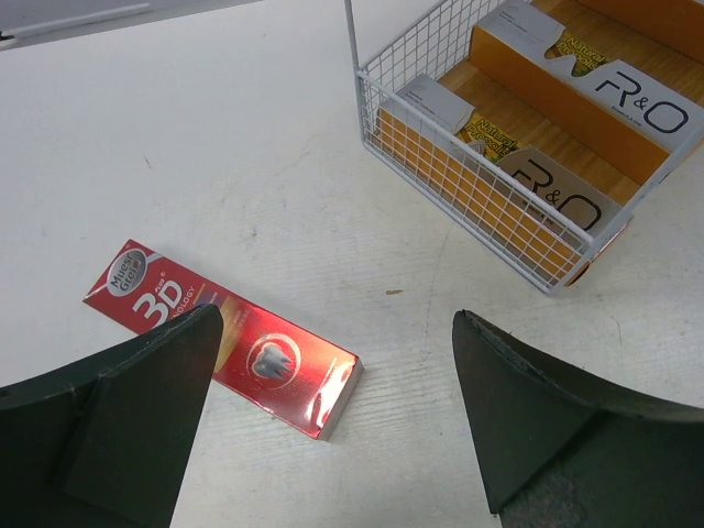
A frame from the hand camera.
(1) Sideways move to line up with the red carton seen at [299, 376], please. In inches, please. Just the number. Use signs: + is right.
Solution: -1.0
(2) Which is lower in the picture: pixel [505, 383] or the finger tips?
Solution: pixel [505, 383]
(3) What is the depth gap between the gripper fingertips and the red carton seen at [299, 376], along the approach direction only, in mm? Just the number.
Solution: 35
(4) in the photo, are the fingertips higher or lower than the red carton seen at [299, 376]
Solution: higher
